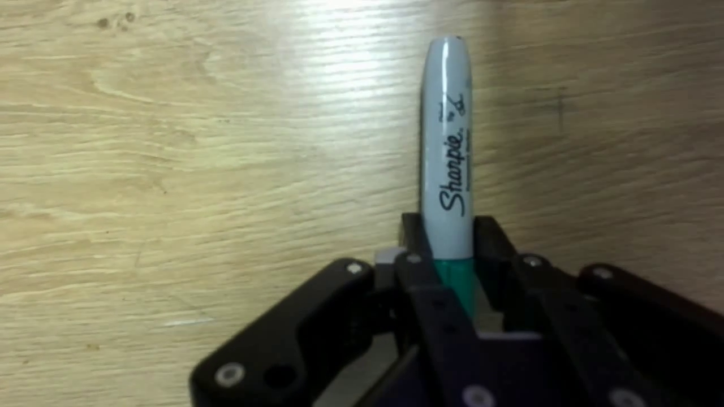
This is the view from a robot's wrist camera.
Is pixel (184, 87) nearer than 30 centimetres to the camera or not?
yes
How far off is pixel (641, 109) from whoever took this picture (centimeters)? Digits only.
19.0
What's the distance to pixel (11, 124) from the camera position (centimeters)? Digits only.
19.7
Can you estimate how far pixel (11, 124) is from pixel (184, 87) (centimeters)? Digits only.
8.5
What's the depth of pixel (364, 364) in this frame (centimeters)? Digits only.
19.7
